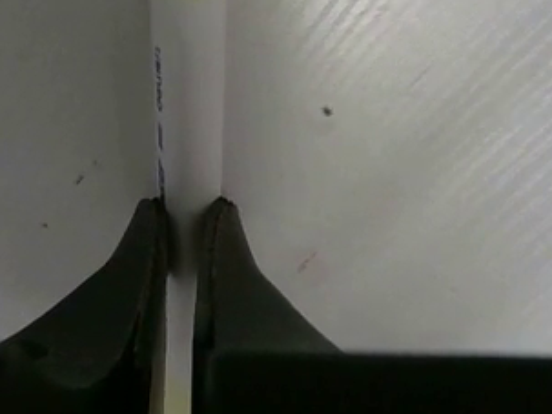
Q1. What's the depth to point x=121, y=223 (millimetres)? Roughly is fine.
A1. 153

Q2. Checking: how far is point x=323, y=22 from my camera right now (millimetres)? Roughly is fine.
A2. 135

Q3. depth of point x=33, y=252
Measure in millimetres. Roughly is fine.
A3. 156

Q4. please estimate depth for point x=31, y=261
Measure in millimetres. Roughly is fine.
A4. 157

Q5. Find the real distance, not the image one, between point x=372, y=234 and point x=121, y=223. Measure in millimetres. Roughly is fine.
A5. 55

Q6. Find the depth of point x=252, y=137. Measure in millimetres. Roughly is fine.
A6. 146

